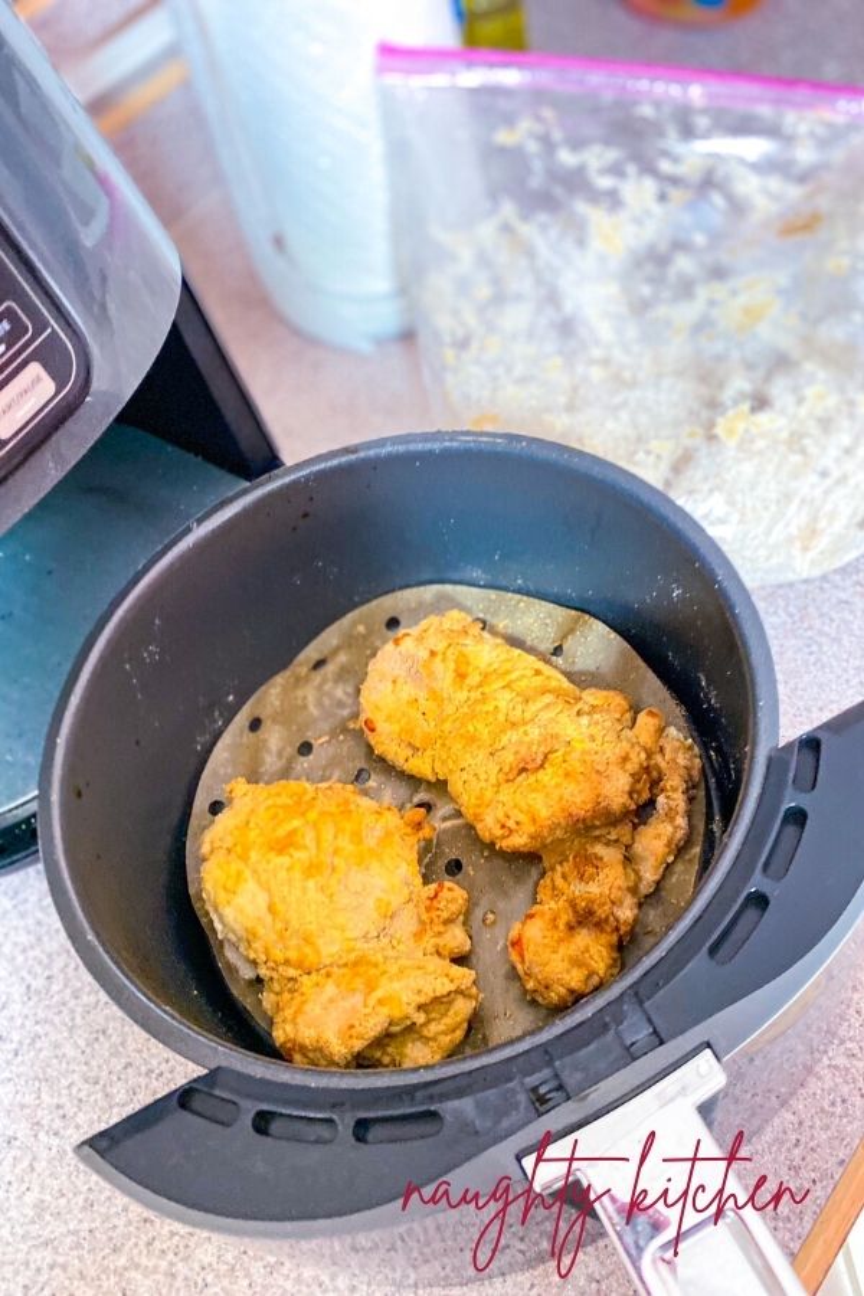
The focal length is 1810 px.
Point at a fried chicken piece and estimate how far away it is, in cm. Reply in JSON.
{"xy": [539, 785], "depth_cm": 62.5}
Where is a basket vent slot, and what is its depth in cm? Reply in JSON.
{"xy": [398, 1128], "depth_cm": 52.2}
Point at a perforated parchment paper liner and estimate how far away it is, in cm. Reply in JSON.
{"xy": [342, 753], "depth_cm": 68.5}
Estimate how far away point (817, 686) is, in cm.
68.2
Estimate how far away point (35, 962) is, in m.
0.684
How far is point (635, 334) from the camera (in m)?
0.904
